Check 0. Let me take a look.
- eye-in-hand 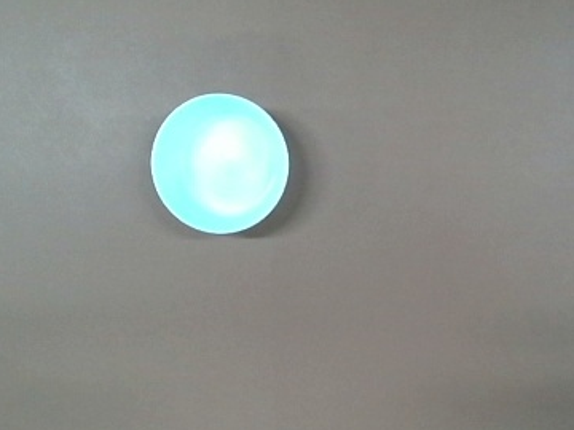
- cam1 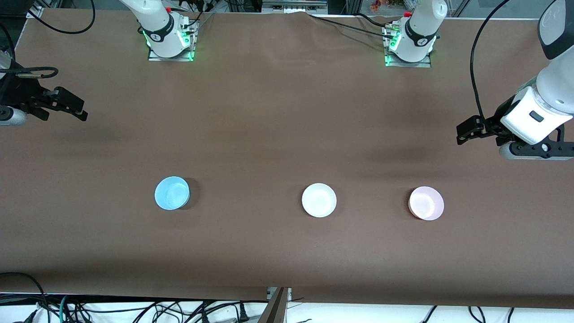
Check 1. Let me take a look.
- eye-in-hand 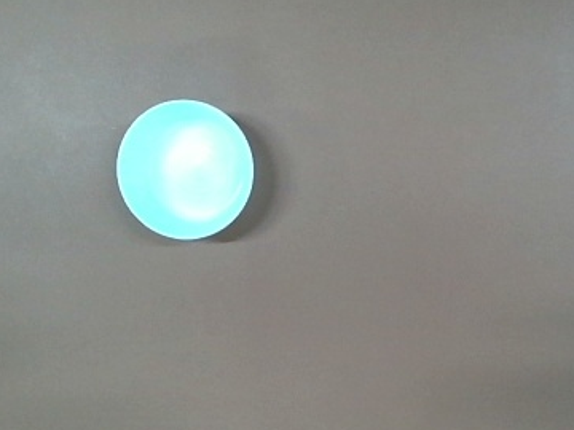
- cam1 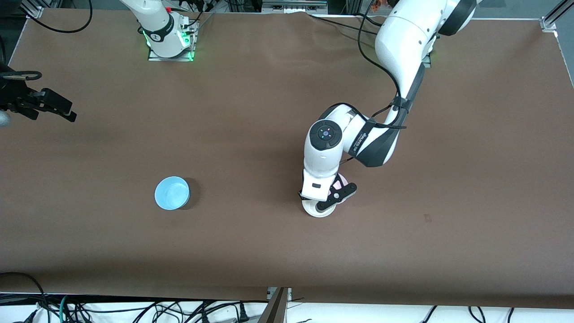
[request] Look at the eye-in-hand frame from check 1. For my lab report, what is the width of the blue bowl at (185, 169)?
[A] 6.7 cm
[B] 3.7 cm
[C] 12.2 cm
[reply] C
